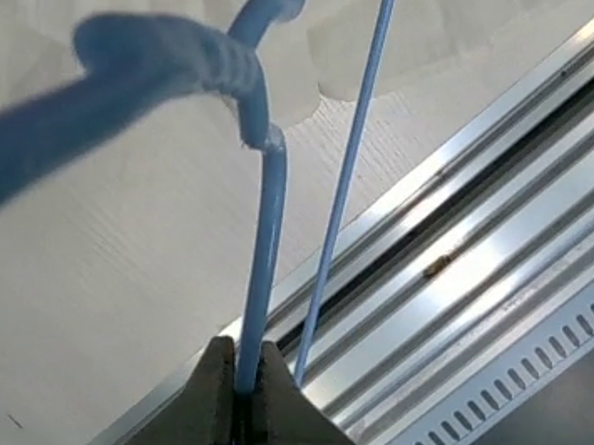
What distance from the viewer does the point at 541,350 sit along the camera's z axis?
430 mm

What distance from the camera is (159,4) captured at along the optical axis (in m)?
0.34

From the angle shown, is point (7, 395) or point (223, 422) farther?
point (7, 395)

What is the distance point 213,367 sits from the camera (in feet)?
0.38

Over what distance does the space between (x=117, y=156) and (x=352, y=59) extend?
14.1 cm

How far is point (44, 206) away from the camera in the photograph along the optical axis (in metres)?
0.36

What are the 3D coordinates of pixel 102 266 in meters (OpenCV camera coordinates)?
(-0.114, 0.026, 0.374)

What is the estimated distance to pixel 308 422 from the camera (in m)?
0.09

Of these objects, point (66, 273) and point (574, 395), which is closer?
point (66, 273)

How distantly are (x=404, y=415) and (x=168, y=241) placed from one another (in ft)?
0.63

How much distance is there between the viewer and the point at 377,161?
386mm

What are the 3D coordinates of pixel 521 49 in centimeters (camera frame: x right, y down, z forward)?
(12.7, -9.8, 38.4)

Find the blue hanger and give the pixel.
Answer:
(265, 246)

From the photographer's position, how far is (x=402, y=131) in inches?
15.11

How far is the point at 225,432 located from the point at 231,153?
291 mm

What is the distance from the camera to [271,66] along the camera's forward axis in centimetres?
35.9

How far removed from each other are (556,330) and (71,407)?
313 mm
